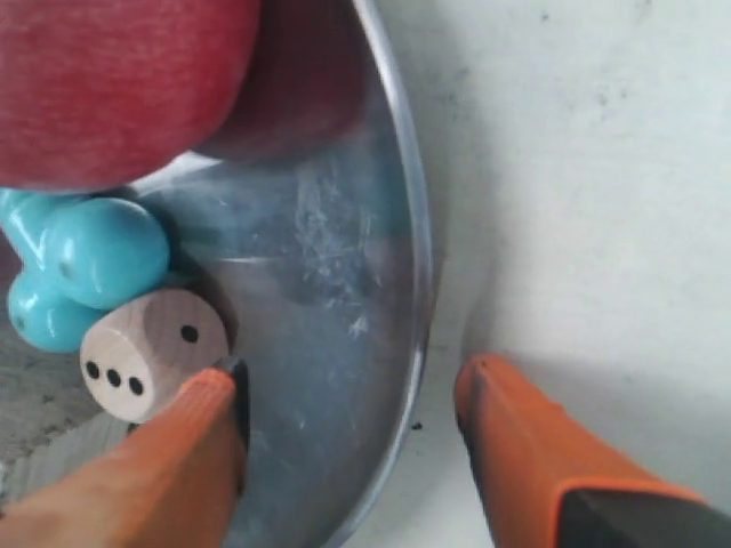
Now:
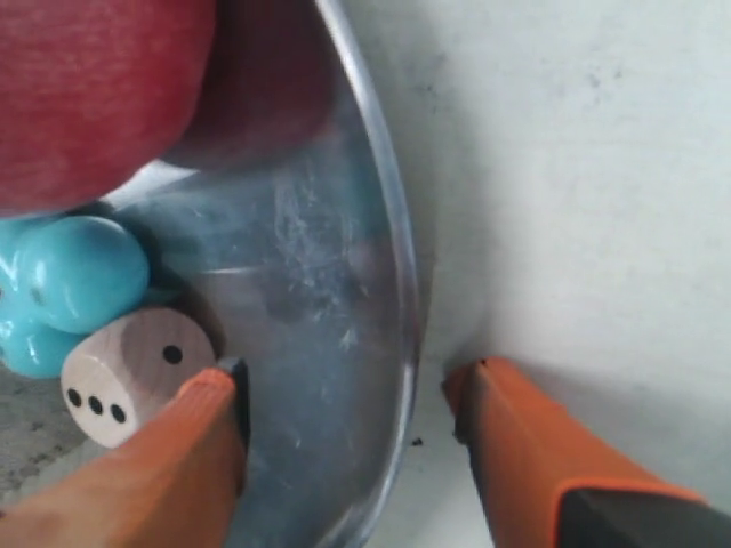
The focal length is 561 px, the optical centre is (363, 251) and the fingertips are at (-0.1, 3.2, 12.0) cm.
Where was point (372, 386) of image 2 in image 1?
[379, 369]
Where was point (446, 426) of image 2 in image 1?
[445, 412]
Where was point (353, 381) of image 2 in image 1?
[361, 365]
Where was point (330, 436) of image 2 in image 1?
[334, 418]
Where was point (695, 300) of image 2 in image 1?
[681, 300]
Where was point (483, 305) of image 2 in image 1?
[487, 300]
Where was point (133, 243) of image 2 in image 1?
[156, 227]
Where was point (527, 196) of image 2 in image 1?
[534, 201]
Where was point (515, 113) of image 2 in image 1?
[529, 124]
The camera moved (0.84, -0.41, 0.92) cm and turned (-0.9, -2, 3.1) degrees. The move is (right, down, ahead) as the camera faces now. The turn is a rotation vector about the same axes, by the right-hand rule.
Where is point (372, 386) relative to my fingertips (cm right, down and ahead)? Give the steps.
In image 1: (379, 369)
Lens distortion: small
With the camera's turn undone = (379, 369) rotated by (0.9, 2, -3.1) degrees = (405, 358)
Parallax in x = 405 - 372 = 33 px
Pixels from centre = 405 - 363 = 42 px
Depth = (focal length * move right - pixels from centre * move ahead) / parallax = (561 * 0.84 - 42 * 0.92) / 33 = (471.24 - 38.64) / 33 = 432.6 / 33 = 13.1 cm
Right of the camera = (x - centre x) * depth / focal length = (372 - 363) * 13.1 / 561 = 0.2 cm
Down from the camera = (y - centre y) * depth / focal length = (386 - 251) * 13.1 / 561 = 3.2 cm
Offset = (right, down, depth) - fingertips = (0.2, 3.2, 13.1) - (-0.1, 3.2, 12.0) = (0.3, 0.0, 1.1) cm
Between the fingers? maybe
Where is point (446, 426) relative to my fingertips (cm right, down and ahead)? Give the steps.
In image 1: (445, 412)
Lens distortion: small
With the camera's turn undone = (445, 412) rotated by (0.9, 2, -3.1) degrees = (473, 398)
Parallax in y = 398 - 426 = -28 px
Pixels from centre = 398 - 251 = 147 px
Depth = (focal length * move down - pixels from centre * move ahead) / parallax = (561 * (-0.41) - 147 * 0.92) / (-28) = (-230.01 - 135.24) / (-28) = -365.25 / (-28) = 13.0 cm
Right of the camera = (x - centre x) * depth / focal length = (446 - 363) * 13.0 / 561 = 1.9 cm
Down from the camera = (y - centre y) * depth / focal length = (426 - 251) * 13.0 / 561 = 4.1 cm
Offset = (right, down, depth) - fingertips = (1.9, 4.1, 13.0) - (-0.1, 3.2, 12.0) = (2.0, 0.9, 1.0) cm
Between the fingers? maybe
